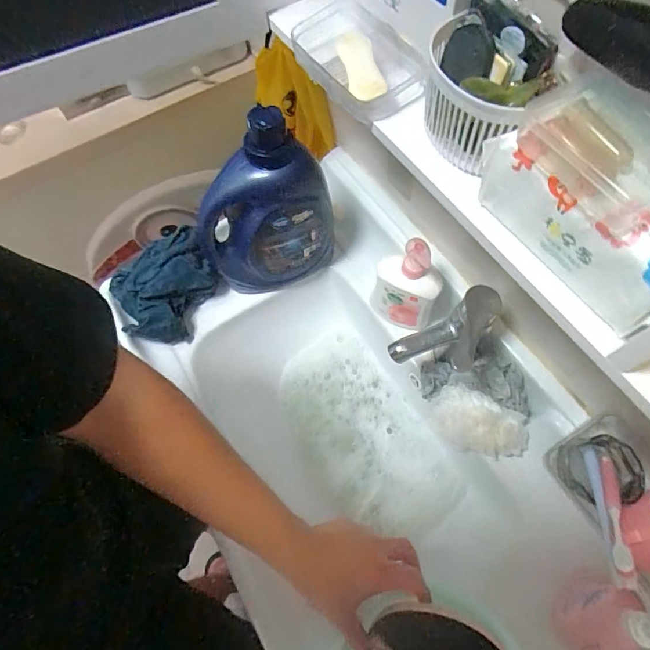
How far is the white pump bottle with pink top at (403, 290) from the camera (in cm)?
62.7
